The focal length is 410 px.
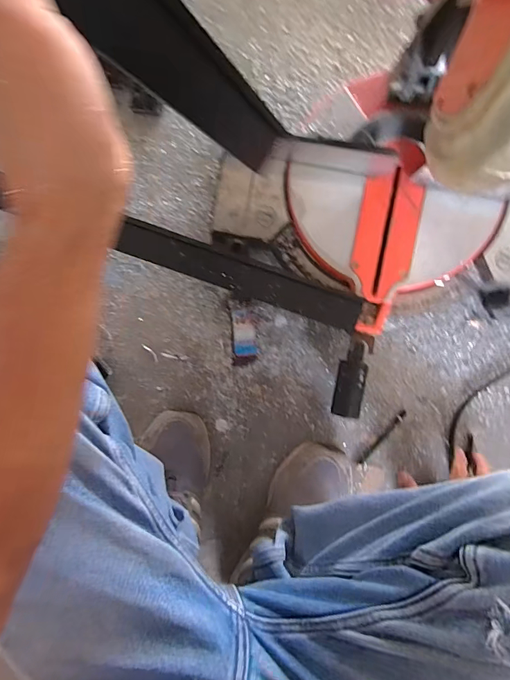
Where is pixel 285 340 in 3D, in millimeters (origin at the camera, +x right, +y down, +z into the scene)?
(44, 0, 588)

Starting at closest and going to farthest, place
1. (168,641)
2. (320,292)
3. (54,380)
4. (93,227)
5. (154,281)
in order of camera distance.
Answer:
(93,227) → (54,380) → (168,641) → (320,292) → (154,281)

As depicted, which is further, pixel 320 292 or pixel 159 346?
pixel 159 346

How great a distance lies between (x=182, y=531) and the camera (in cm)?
47.9

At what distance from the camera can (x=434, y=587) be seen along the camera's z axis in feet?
0.929

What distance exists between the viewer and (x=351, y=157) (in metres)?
0.498

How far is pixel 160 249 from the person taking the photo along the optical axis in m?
0.495

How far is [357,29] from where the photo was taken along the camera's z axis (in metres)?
0.561

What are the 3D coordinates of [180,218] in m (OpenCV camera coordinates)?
(-0.108, -0.176, 0.580)

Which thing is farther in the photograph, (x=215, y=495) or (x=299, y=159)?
(x=215, y=495)

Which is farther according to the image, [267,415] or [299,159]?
[267,415]

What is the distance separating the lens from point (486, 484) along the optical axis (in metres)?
0.316

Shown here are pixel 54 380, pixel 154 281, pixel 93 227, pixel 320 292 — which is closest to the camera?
pixel 93 227

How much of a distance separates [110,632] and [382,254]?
474 millimetres

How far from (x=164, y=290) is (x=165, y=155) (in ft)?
0.634

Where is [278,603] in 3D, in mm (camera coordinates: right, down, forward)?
(21, 237, 372)

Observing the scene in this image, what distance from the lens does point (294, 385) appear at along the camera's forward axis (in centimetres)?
59.2

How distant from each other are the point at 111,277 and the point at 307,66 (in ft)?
1.339

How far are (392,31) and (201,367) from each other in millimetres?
537

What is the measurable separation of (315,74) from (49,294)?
552 mm

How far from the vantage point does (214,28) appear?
55.8cm

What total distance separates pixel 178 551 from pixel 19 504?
174 millimetres

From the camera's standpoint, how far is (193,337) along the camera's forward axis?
59.0cm
